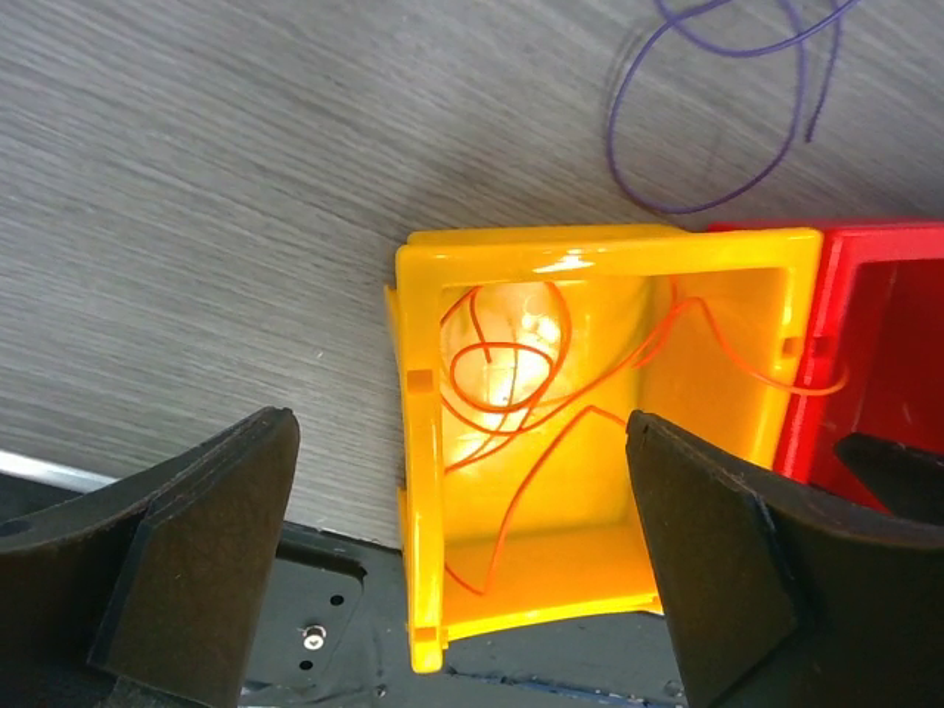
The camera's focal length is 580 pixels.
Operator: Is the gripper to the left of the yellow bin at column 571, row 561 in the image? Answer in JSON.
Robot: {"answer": true}
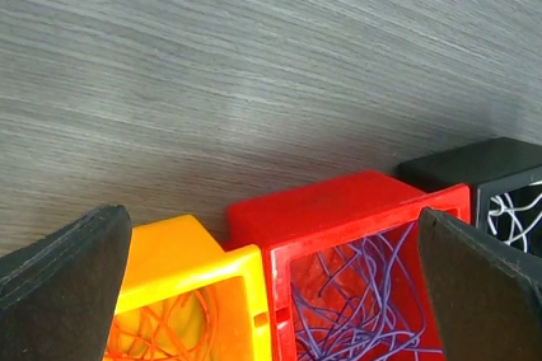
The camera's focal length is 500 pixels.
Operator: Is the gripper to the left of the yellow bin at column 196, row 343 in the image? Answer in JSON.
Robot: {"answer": false}
